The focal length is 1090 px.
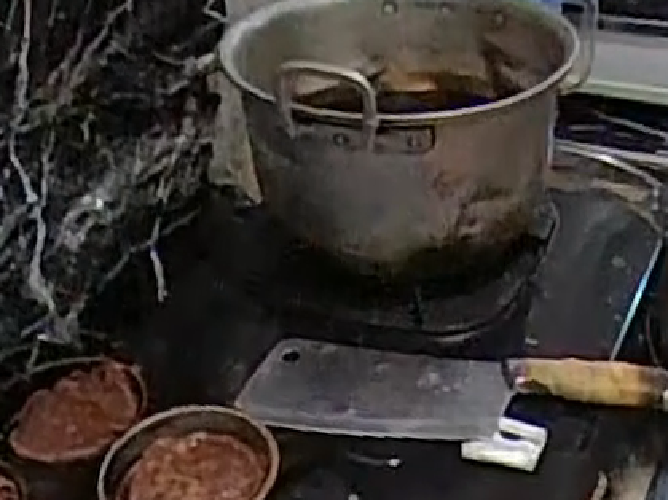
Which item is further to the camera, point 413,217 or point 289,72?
point 413,217

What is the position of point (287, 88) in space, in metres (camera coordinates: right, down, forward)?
(-0.026, -0.093, 0.629)

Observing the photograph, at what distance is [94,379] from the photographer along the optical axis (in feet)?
2.10

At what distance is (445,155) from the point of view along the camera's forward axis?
25.54 inches

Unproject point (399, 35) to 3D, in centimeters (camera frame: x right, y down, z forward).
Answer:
(5.0, -16.3, 82.5)

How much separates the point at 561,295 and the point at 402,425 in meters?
0.16

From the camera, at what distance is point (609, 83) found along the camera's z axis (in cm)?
110.0

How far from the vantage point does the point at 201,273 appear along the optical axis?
846 mm

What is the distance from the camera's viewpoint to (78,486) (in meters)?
0.59

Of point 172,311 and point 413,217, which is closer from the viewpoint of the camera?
point 413,217

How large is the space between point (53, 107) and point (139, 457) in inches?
9.68

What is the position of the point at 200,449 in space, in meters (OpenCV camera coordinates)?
(-0.071, 0.108, 0.596)

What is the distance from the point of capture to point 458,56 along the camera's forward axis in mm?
818

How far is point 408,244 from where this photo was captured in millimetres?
700

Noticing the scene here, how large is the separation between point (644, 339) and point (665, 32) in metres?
0.45

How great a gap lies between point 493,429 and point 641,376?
98 mm

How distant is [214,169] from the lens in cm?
84.7

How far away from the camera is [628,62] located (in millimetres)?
1084

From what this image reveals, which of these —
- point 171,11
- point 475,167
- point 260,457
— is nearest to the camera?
point 260,457

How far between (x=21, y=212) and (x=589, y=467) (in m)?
0.38

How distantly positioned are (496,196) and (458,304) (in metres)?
0.08

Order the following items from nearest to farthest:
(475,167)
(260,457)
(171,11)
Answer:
(260,457)
(475,167)
(171,11)

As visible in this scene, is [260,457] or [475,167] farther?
[475,167]
